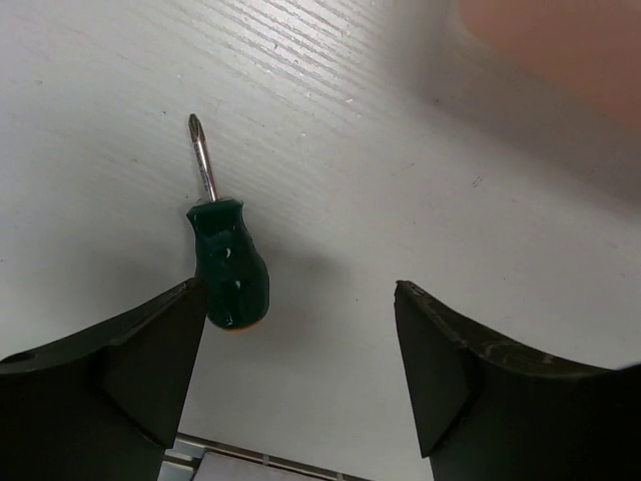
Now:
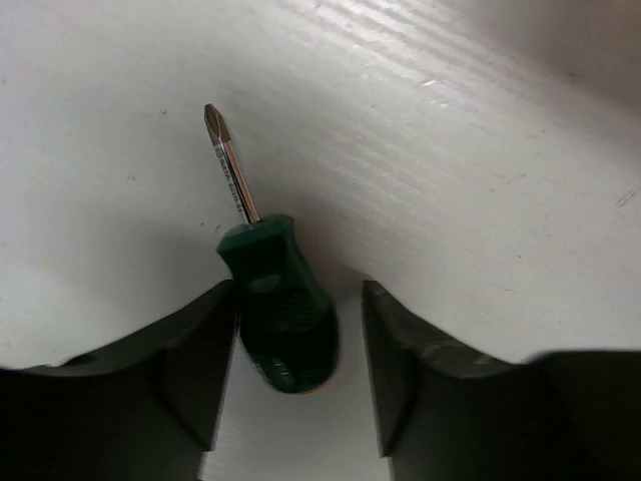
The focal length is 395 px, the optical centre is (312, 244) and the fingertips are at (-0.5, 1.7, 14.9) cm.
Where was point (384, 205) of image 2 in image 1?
[316, 187]
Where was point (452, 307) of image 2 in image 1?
[370, 263]
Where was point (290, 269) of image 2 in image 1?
[238, 235]
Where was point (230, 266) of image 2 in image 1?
[195, 228]
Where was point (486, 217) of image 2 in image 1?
[389, 194]
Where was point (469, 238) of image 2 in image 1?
[378, 210]
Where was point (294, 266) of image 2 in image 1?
[241, 233]
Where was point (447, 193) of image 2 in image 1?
[362, 177]
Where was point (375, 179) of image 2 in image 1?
[311, 167]
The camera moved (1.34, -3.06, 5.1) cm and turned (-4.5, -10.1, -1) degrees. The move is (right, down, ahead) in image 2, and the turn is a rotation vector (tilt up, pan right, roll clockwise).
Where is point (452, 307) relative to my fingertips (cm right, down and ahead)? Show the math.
Same point in image 1: (370, 263)
Lens distortion: small
Corrected for the turn = (370, 263) rotated by (4.5, 10.1, 1) degrees = (444, 234)
Parallax in y = 234 − 307 = -73 px
Pixels from centre = 234 − 244 = -10 px
Depth = (focal length × move down − pixels from centre × move ahead) ÷ parallax = (395 × (-3.06) − (-10) × 5.1) ÷ (-73) = (-1208.7 − (-51)) ÷ (-73) = -1157.7 ÷ (-73) = 15.9 cm
Right of the camera = (x − centre x) × depth ÷ focal length = (452 − 312) × 15.9 ÷ 395 = 5.6 cm
Down from the camera = (y − centre y) × depth ÷ focal length = (307 − 244) × 15.9 ÷ 395 = 2.5 cm
Offset = (right, down, depth) − fingertips = (5.6, 2.5, 15.9) − (-0.5, 1.7, 14.9) = (6.1, 0.8, 1.0) cm
Is that point where the fingertips would close? no
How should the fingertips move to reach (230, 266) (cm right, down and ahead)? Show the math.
Same point in image 1: (195, 228)
Lens distortion: small
Corrected for the turn = (195, 228) rotated by (4.5, 10.1, 1) degrees = (268, 196)
Parallax in y = 196 − 266 = -70 px
Pixels from centre = 196 − 244 = -48 px
Depth = (focal length × move down − pixels from centre × move ahead) ÷ parallax = (395 × (-3.06) − (-48) × 5.1) ÷ (-70) = (-1208.7 − (-244.8)) ÷ (-70) = -963.9 ÷ (-70) = 13.8 cm
Right of the camera = (x − centre x) × depth ÷ focal length = (230 − 312) × 13.8 ÷ 395 = -2.9 cm
Down from the camera = (y − centre y) × depth ÷ focal length = (266 − 244) × 13.8 ÷ 395 = 0.8 cm
Offset = (right, down, depth) − fingertips = (-2.9, 0.8, 13.8) − (-0.5, 1.7, 14.9) = (-2.4, -0.9, -1.1) cm
Is that point where the fingertips would close? maybe
